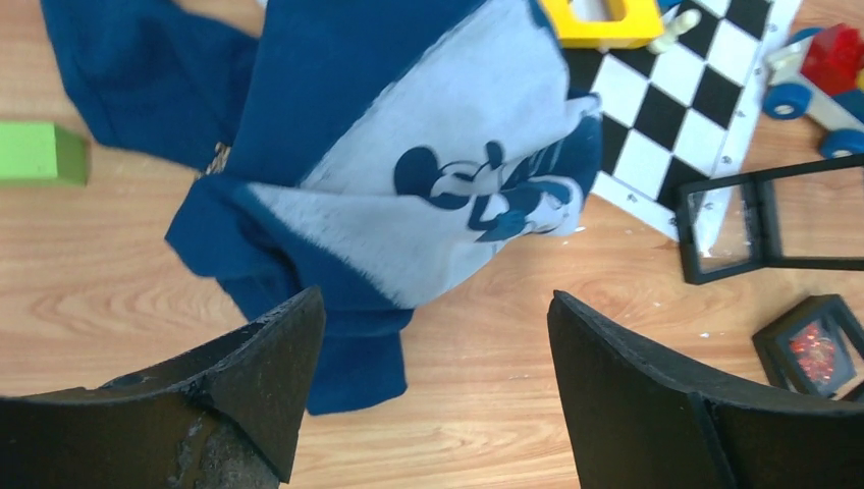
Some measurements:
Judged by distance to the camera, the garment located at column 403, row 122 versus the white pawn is closer.
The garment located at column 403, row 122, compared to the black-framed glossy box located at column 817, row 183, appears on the left side in the image.
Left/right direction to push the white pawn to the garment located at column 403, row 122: left.
